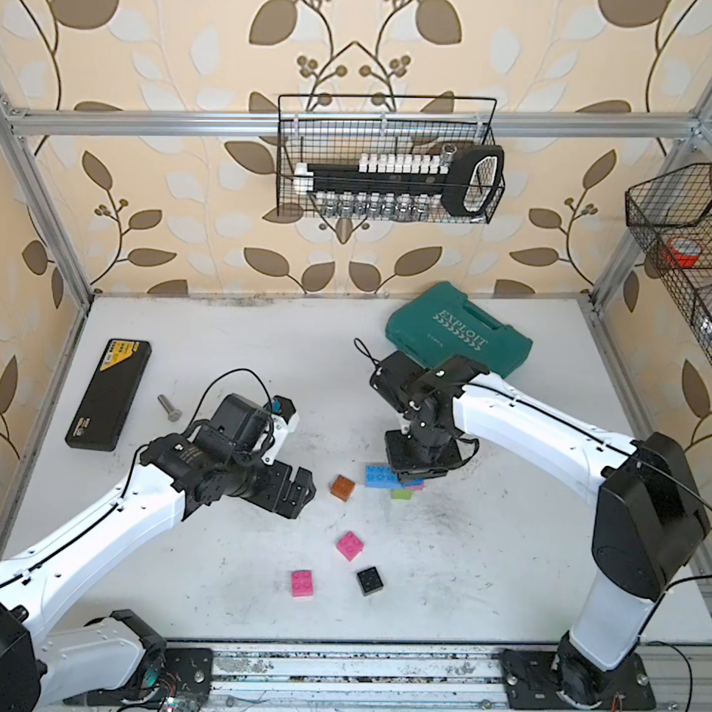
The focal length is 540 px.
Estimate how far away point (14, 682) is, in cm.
41.0
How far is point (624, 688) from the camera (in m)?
0.744
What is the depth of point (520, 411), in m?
0.565
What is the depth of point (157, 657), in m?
0.669
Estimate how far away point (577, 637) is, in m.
0.644
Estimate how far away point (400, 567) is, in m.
0.858
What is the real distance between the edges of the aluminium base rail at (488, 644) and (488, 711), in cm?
8.3
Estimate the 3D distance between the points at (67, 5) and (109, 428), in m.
0.684
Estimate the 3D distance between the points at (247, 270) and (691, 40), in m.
0.872
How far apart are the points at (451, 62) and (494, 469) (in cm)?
68.6
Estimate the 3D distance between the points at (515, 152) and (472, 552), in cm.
70.9
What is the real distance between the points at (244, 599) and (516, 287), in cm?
88.9
